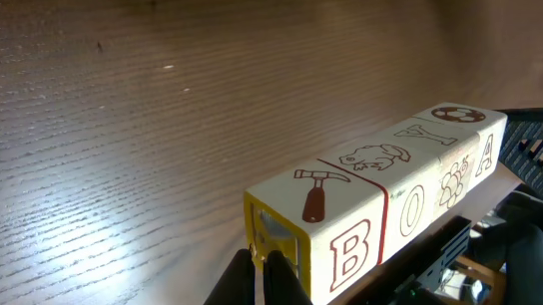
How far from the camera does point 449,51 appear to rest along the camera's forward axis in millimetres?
393

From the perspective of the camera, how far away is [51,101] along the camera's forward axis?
159 millimetres

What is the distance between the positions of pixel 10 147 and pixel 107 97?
52 mm

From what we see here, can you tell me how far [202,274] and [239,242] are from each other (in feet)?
0.12

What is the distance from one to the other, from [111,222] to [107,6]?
0.407ft

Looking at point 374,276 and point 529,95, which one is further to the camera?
point 529,95

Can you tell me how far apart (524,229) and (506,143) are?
149.8 cm

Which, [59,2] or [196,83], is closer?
[59,2]

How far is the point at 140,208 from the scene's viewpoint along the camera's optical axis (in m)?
0.20

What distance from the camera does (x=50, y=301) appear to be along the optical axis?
0.607 ft

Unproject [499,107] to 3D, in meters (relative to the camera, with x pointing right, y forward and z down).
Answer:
(0.375, 0.543, -0.075)

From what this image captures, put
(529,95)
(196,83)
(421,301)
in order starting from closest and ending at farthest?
1. (196,83)
2. (421,301)
3. (529,95)

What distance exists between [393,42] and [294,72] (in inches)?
5.14

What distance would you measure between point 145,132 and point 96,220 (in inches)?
2.38

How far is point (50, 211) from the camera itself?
17.2 cm

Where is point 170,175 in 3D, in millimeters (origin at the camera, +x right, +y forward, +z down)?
(-67, 212, 15)

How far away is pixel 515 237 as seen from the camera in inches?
52.64

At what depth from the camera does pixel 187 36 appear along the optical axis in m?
0.19

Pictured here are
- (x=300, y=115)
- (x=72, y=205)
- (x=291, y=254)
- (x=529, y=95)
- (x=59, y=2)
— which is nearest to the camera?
(x=291, y=254)

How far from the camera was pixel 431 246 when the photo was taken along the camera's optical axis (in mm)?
498

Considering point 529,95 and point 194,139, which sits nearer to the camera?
point 194,139

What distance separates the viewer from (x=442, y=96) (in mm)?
414

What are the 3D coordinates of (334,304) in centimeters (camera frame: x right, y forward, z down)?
(7.6, 39.0, 18.3)
